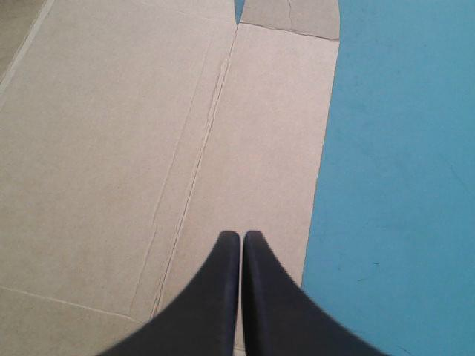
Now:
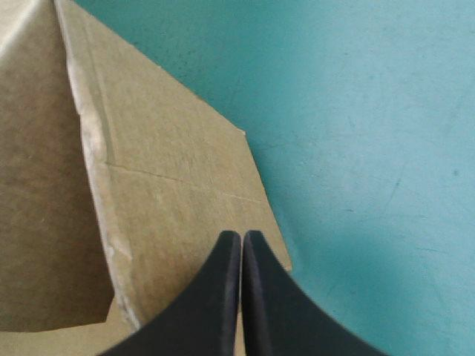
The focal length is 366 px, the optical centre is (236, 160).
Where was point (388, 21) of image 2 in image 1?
out of view
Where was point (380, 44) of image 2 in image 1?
out of view
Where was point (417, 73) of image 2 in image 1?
out of view
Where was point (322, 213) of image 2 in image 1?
[169, 83]
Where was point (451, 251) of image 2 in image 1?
[260, 97]
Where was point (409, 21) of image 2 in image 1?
out of view
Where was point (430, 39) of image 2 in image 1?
out of view
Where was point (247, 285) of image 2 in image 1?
on the gripper
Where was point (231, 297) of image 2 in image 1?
on the gripper
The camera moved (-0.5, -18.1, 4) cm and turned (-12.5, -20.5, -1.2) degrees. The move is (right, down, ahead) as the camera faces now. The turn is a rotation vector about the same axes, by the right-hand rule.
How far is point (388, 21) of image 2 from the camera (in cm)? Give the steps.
Match in image 1: out of view, so can't triangulate
Depth by eye ≈ 28.0 cm
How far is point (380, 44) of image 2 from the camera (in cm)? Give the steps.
Match in image 1: out of view, so can't triangulate
Depth by eye ≈ 27.9 cm
